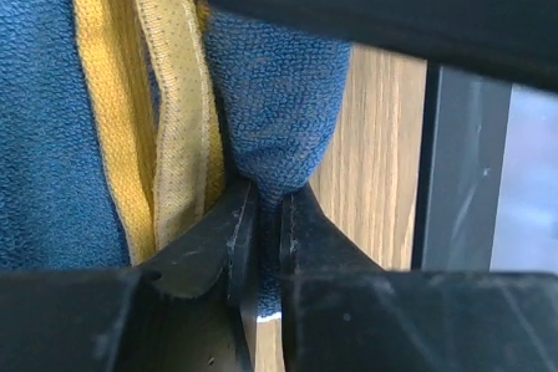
Q: Is the gripper to the left of the yellow hem at (158, 47) in the image? Answer yes or no.
A: No.
Q: Can you tell how far the yellow hem at (158, 47) is from the camera? Reply in plain English.
A: I'd estimate 102 mm.
